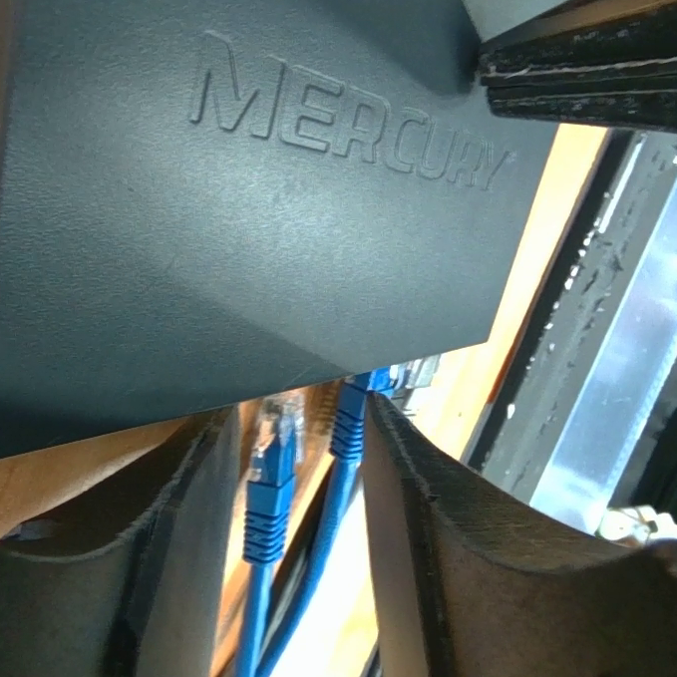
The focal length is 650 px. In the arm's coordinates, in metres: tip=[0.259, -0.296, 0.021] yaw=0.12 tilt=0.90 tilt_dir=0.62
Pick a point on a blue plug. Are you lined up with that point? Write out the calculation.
Blue plug: pixel (270, 481)
Going straight down, the gripper lands at: (298, 412)
Gap right in the picture ≈ -0.002 m
Gap up in the picture ≈ -0.023 m
Picture right, in the arm's axes = (cos(yaw), sin(yaw)) = (cos(0.12), sin(0.12)) = (0.993, 0.120)
Picture up, in the arm's axes = (-sin(yaw), cos(yaw)) = (-0.120, 0.993)
Move = gap right * picture right + gap up * picture up = -0.002 * (0.993, 0.120) + (-0.023) * (-0.120, 0.993) = (0.001, -0.023) m
Goal = tip + move = (0.259, -0.296) + (0.001, -0.023) = (0.260, -0.319) m
Distance to move = sqrt(0.001^2 + (-0.023)^2) = 0.023 m
Lined up (within 0.02 m)? 0.023 >= 0.02, so no
